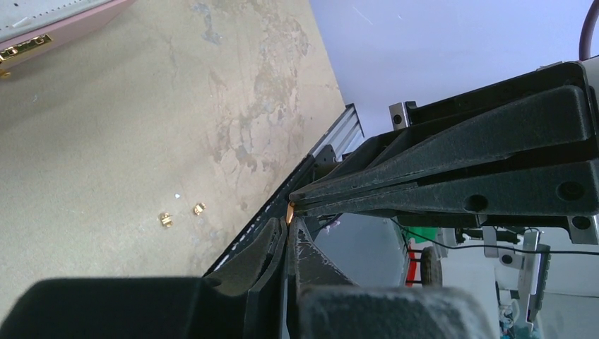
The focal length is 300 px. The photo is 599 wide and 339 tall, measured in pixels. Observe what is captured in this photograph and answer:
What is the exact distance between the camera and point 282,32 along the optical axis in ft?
1.87

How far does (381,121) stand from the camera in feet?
2.59

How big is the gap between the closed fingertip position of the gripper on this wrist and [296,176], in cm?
39.8

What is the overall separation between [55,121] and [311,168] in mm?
398

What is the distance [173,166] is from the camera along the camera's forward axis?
1.140ft

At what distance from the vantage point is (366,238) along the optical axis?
76.6 cm

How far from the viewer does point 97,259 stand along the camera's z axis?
0.891ft

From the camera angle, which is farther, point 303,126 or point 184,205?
point 303,126

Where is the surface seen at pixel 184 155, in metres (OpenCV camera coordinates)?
(-0.143, -0.021, 0.361)

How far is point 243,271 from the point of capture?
8.0 cm

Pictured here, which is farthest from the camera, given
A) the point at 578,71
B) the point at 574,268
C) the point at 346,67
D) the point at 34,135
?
the point at 574,268

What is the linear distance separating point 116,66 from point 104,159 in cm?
9.7

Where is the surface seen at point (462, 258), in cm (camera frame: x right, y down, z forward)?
(144.7, 78.3, 275.5)

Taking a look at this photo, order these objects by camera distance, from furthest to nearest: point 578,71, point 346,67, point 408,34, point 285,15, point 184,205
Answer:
point 346,67 → point 408,34 → point 285,15 → point 184,205 → point 578,71

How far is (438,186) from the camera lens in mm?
134

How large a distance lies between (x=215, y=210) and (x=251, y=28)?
12.03 inches

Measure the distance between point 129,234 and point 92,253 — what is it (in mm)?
36

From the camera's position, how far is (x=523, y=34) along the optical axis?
575mm

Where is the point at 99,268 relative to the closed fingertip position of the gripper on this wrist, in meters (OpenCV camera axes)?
(-0.177, 0.061, 0.123)

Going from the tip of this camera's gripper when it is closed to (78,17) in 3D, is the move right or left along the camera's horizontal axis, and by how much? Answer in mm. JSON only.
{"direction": "left", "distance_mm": 151}

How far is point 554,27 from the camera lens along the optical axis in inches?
21.77

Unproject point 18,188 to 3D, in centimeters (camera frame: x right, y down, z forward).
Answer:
(-22.1, 1.2, 23.3)

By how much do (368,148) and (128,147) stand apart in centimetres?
25.0

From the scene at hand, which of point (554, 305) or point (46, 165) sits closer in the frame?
point (46, 165)

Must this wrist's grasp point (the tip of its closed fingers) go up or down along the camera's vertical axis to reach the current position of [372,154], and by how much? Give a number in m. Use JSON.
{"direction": "up", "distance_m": 0.036}

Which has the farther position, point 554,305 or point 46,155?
point 554,305

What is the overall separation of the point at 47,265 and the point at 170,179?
13.3cm
